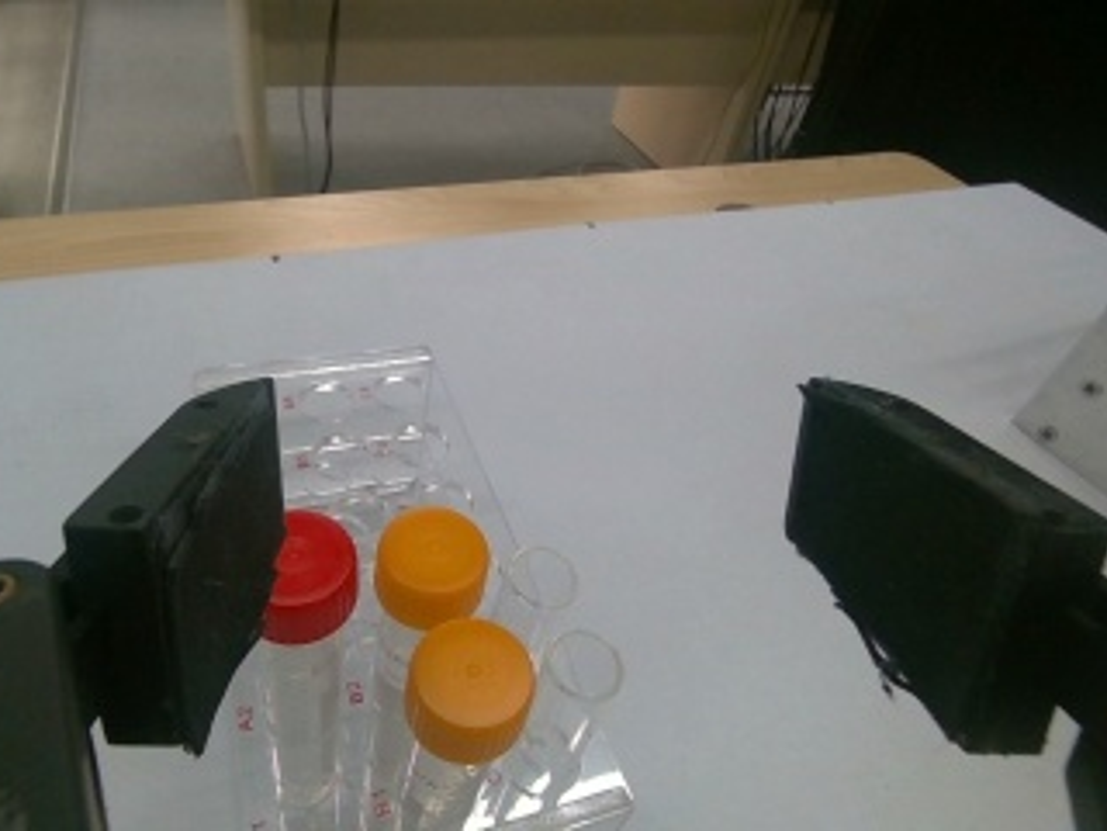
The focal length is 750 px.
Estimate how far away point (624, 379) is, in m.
0.373
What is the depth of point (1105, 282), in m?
0.499
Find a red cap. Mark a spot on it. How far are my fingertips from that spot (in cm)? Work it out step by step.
Where the fingertips would meet: at (526, 429), depth ≈ 11.2 cm
Red cap: at (316, 593), depth ≈ 12.3 cm
Ahead = object depth − fingertip depth = 12.3 − 11.2 = 1.1 cm
Right of the fingertips ≈ -3.3 cm
Down from the fingertips ≈ 2.7 cm
Total distance = √(ahead² + right² + down²) = √(1.1² + (-3.3)² + 2.7²) = 4.4 cm
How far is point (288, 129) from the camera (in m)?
1.712
